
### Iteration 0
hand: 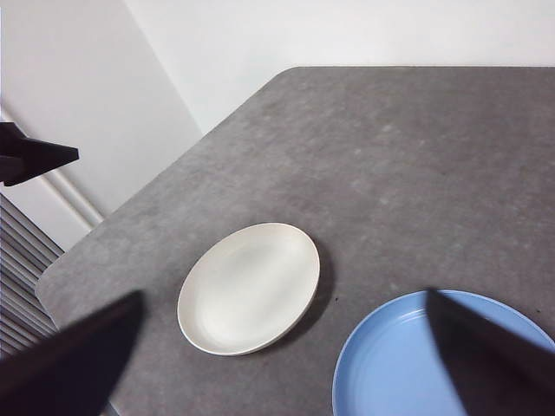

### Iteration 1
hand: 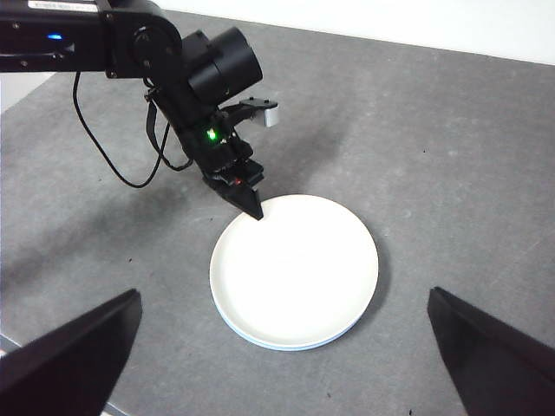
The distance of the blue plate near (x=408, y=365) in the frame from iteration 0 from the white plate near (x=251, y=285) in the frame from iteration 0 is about 22.8 centimeters.
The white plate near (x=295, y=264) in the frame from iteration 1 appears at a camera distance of 50.2 centimeters.
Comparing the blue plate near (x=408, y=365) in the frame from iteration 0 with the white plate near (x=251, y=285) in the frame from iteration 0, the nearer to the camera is the blue plate.
